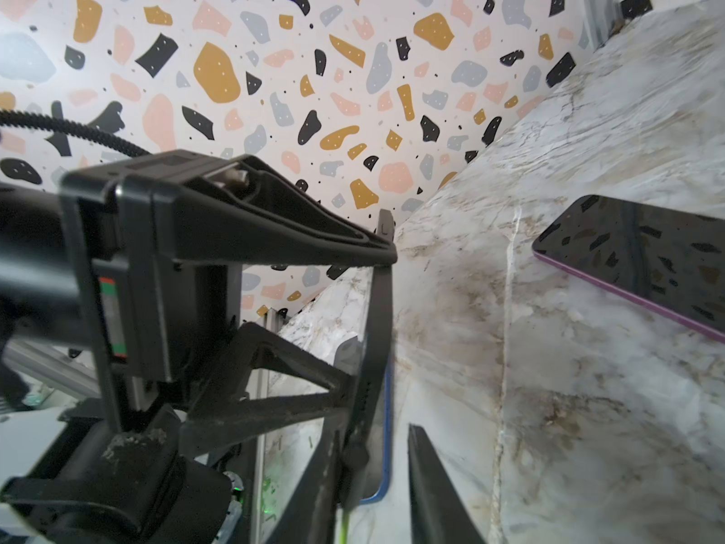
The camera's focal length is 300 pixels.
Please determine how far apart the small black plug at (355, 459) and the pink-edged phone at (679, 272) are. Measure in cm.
22.1cm
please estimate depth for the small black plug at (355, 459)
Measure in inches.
3.5in
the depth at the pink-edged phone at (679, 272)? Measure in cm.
17.8cm
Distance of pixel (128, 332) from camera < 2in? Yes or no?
no
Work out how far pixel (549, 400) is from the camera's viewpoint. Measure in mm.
186mm
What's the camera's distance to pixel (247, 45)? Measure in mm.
420mm
